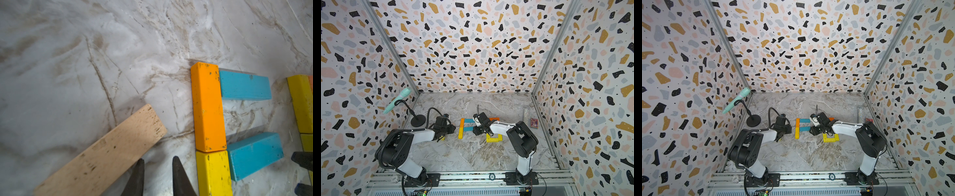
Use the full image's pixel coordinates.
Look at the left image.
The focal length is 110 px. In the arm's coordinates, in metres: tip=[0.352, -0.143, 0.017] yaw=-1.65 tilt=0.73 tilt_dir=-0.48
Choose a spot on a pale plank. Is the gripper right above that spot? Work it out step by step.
Pale plank: pixel (105, 152)
Spot straight below the gripper: (152, 161)
Gap right in the picture ≈ -0.039 m
Gap up in the picture ≈ 0.014 m
Picture right, in the arm's axes = (cos(yaw), sin(yaw)) = (cos(-1.65), sin(-1.65)) = (-0.079, -0.997)
Picture up, in the arm's axes = (-sin(yaw), cos(yaw)) = (0.997, -0.079)
Move = gap right × picture right + gap up × picture up = -0.039 × (-0.079, -0.997) + 0.014 × (0.997, -0.079) = (0.017, 0.038) m
New position = tip + move = (0.352, -0.143) + (0.017, 0.038) = (0.369, -0.105) m
Distance to move = √(0.017² + 0.038²) = 0.042 m
Lined up (within 0.02 m)? 0.042 ≥ 0.02, so no
